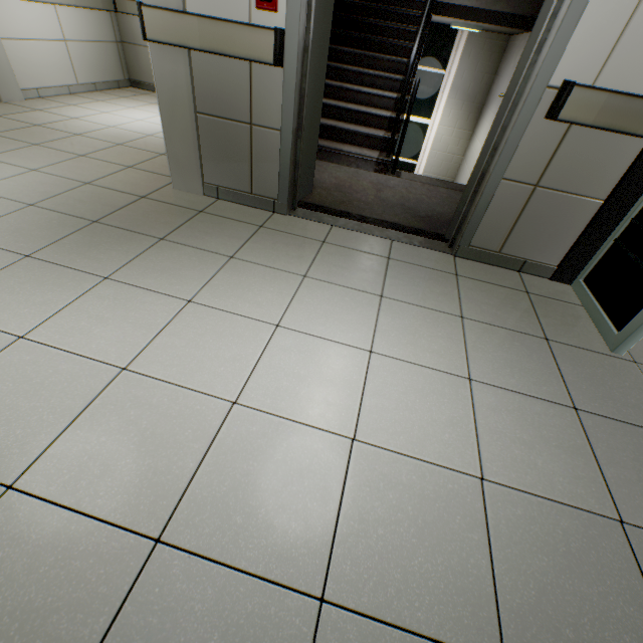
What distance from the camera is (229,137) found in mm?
2412

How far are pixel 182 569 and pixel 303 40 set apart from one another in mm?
2722

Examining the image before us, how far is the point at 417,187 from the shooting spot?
3.70 metres

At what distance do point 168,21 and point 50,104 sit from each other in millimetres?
3480

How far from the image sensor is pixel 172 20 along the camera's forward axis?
2008 millimetres

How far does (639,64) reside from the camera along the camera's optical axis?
1.68 m

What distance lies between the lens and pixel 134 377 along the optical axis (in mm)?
1339

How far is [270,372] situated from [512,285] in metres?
1.90

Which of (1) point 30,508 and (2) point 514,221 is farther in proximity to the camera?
(2) point 514,221

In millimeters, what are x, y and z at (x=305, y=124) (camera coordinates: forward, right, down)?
(2520, -122, -1547)

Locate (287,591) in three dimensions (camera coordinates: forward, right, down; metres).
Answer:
(0.90, -0.09, 0.75)

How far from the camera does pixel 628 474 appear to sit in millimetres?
1312

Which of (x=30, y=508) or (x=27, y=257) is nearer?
(x=30, y=508)

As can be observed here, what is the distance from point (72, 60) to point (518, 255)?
21.1ft

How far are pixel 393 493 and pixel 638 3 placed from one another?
99.6 inches

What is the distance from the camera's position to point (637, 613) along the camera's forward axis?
97 centimetres

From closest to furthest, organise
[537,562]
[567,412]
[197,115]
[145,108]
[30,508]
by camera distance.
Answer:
[30,508]
[537,562]
[567,412]
[197,115]
[145,108]

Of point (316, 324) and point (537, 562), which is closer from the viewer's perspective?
point (537, 562)

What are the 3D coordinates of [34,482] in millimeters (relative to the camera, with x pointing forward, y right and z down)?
(1009, -900, 506)

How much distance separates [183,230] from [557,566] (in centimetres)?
257

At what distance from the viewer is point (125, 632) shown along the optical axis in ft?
2.62

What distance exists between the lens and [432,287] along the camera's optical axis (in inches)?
85.0

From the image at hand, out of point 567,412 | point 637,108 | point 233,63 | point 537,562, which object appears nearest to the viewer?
point 537,562
